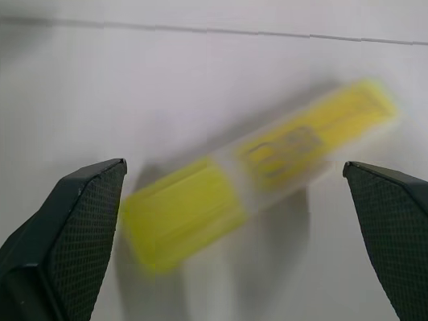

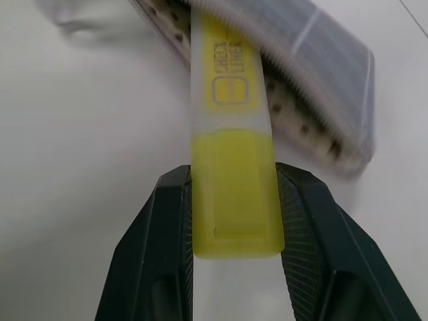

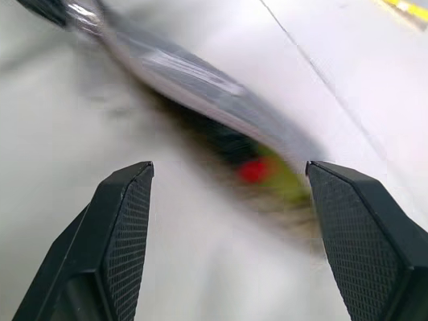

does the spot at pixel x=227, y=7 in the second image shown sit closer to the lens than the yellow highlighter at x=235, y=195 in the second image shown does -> Nope
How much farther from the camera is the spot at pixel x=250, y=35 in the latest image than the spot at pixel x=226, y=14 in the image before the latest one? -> 17.8 cm
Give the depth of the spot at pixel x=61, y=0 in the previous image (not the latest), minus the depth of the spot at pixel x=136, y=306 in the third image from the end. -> 6.3 cm
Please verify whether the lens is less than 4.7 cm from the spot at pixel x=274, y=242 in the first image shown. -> Nope
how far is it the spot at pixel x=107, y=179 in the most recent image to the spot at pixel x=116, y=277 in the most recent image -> 2.4 cm
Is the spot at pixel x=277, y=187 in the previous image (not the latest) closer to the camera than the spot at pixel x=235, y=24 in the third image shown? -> Yep
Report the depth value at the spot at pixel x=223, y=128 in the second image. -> 9.5 cm
